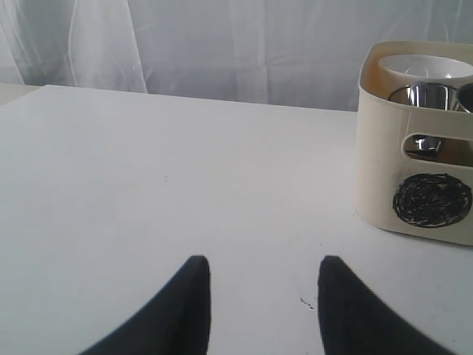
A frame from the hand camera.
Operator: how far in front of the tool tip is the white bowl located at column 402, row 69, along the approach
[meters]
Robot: about 0.409 m
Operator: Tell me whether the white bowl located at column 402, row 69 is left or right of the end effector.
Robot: right
